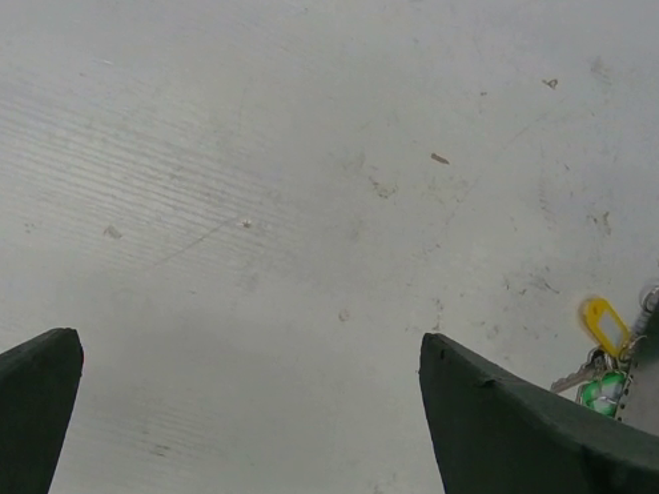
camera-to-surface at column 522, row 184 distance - 0.376 m
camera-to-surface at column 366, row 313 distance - 0.340 m
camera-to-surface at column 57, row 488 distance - 0.281 m
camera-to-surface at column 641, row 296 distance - 0.408 m
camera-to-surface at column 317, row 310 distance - 0.330 m
